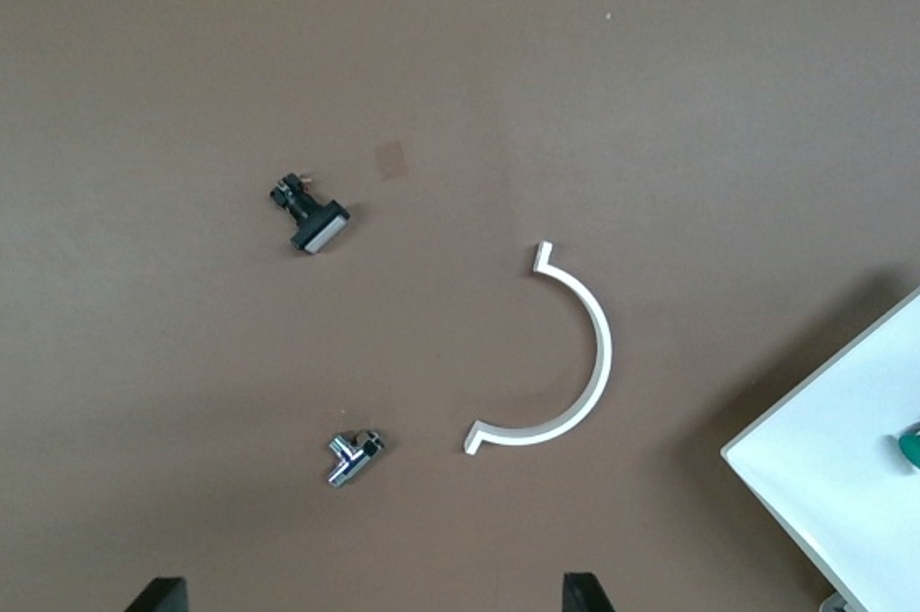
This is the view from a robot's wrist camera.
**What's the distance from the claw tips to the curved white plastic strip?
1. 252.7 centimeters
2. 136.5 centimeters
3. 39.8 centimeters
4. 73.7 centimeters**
3

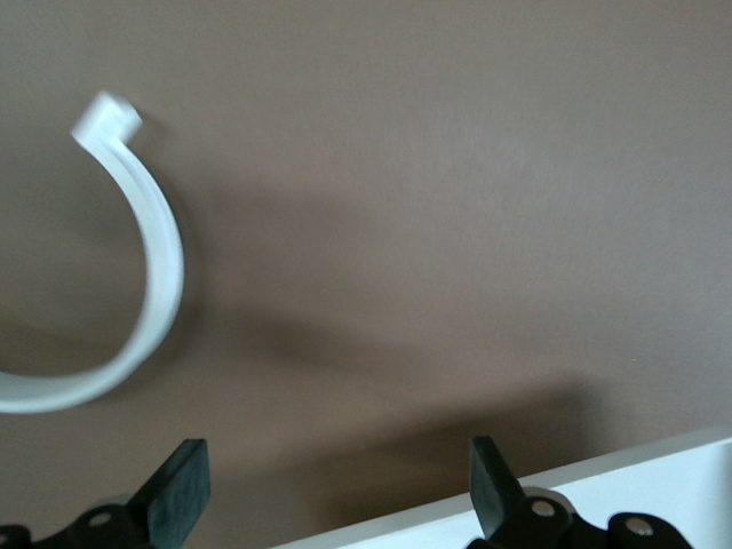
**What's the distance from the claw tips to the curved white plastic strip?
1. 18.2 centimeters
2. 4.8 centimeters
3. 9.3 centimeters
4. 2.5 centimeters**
1

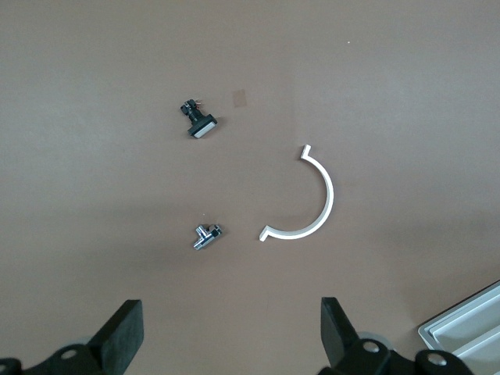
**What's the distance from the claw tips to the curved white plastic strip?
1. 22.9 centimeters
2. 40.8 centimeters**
2

